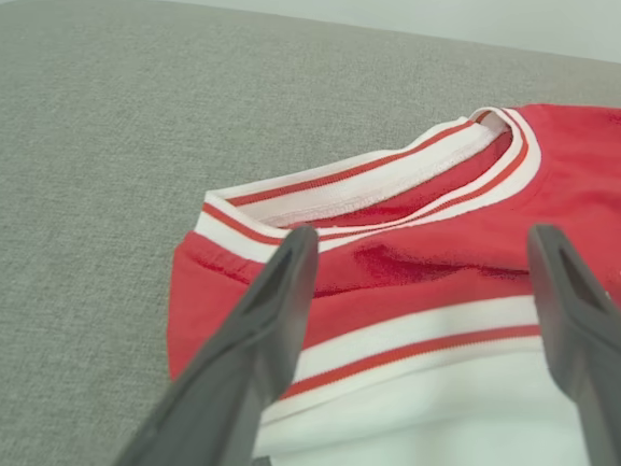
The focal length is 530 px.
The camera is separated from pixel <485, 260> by 17 centimeters.
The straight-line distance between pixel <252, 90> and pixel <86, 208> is 12 centimeters.
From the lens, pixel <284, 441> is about 17 centimeters away.
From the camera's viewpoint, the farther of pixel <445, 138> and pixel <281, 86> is pixel <281, 86>.
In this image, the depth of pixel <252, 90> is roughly 32 centimeters.
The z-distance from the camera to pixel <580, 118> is 22 centimeters.
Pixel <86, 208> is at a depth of 24 centimeters.
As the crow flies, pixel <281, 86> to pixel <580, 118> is 18 centimeters.
